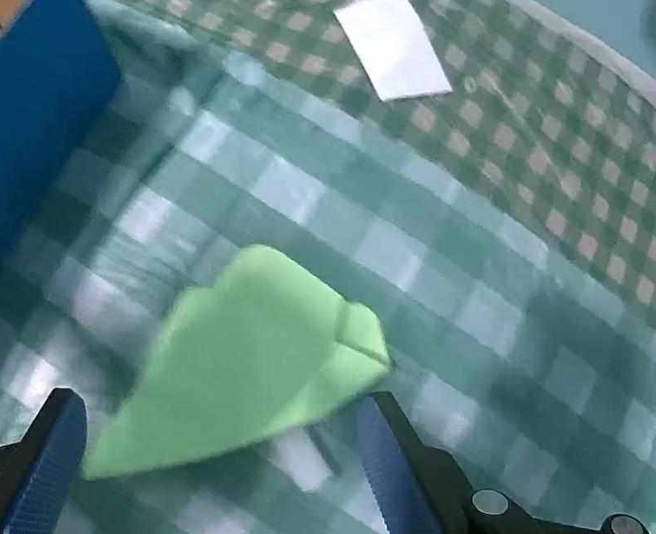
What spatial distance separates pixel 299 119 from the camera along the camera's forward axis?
0.990ft

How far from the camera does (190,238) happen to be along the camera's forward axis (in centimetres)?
28.0

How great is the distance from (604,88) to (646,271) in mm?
291

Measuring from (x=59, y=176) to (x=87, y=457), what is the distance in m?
0.172

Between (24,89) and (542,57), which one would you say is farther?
(542,57)

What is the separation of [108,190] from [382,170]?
164 mm

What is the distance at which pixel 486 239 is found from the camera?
0.973 ft

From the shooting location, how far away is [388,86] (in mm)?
676

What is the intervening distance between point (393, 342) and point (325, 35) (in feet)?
1.909

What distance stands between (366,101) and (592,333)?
0.475 m

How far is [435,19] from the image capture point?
2.314 feet

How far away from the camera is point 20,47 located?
0.192 metres

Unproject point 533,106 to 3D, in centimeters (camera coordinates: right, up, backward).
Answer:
(32.5, 23.9, -70.8)

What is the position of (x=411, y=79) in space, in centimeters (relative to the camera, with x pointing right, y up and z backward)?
(12.8, 26.2, -68.4)

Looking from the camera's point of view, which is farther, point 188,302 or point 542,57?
point 542,57

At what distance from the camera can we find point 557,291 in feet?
0.964

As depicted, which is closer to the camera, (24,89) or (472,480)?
(24,89)

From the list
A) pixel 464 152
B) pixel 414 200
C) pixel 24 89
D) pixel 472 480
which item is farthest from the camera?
pixel 464 152

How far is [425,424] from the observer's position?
0.886 ft

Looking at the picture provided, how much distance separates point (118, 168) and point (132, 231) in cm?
4.1

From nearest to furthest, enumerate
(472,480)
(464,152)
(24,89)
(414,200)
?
(24,89) → (472,480) → (414,200) → (464,152)

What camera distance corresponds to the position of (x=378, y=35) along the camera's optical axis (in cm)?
69.9

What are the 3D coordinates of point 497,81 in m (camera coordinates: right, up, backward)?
(0.267, 0.273, -0.706)
